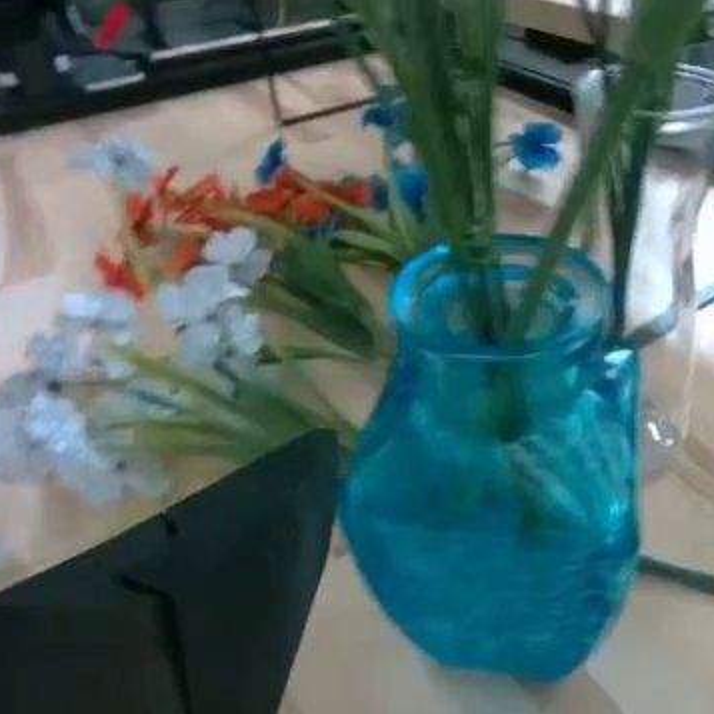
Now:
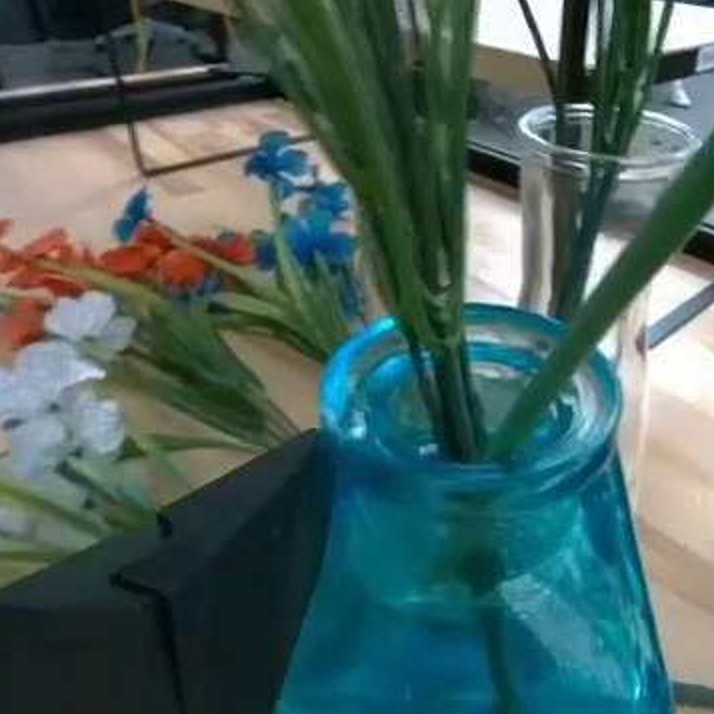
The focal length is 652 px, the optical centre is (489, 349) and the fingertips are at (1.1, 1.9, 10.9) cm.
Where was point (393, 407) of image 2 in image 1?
[445, 309]
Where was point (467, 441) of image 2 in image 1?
[498, 333]
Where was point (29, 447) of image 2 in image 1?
[194, 346]
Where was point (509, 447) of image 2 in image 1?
[522, 336]
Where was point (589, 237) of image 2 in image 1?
[636, 183]
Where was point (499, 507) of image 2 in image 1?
[515, 377]
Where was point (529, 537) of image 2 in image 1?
[536, 399]
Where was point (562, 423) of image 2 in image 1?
[563, 320]
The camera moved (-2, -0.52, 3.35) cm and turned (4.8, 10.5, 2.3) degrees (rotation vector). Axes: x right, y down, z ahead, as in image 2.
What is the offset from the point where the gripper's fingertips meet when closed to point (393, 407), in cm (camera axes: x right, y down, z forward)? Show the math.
Same point in image 1: (445, 309)
Lens distortion: small
Corrected for the turn = (445, 309) rotated by (-4.8, -10.5, -2.3) degrees = (322, 368)
Disparity in x = 322 - 393 = -71 px
Pixels from centre = 322 - 489 = -167 px
Depth = (focal length · move right - pixels from centre · move ahead) / disparity = (652 · (-2) - (-167) · 3.35) / (-71) = (-1304 - (-559.45)) / (-71) = -744.55 / (-71) = 10.5 cm
Right of the camera = (x - centre x) · depth / focal length = (393 - 489) · 10.5 / 652 = -1.5 cm
Down from the camera = (y - centre y) · depth / focal length = (407 - 349) · 10.5 / 652 = 0.9 cm
From the fingertips = (right, down, depth) - fingertips = (-1.5, 0.9, 10.5) - (1.1, 1.9, 10.9) = (-2.6, -1.0, -0.4) cm
If I closed now, would that point be between the fingertips? maybe
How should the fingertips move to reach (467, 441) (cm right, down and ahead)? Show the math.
Same point in image 1: (498, 333)
Lens distortion: small
Corrected for the turn = (498, 333) rotated by (-4.8, -10.5, -2.3) degrees = (378, 390)
Disparity in x = 378 - 467 = -89 px
Pixels from centre = 378 - 489 = -111 px
Depth = (focal length · move right - pixels from centre · move ahead) / disparity = (652 · (-2) - (-111) · 3.35) / (-89) = (-1304 - (-371.85)) / (-89) = -932.15 / (-89) = 10.5 cm
Right of the camera = (x - centre x) · depth / focal length = (467 - 489) · 10.5 / 652 = -0.4 cm
Down from the camera = (y - centre y) · depth / focal length = (441 - 349) · 10.5 / 652 = 1.5 cm
From the fingertips = (right, down, depth) - fingertips = (-0.4, 1.5, 10.5) - (1.1, 1.9, 10.9) = (-1.5, -0.4, -0.4) cm
If I closed now, would that point be between the fingertips? yes
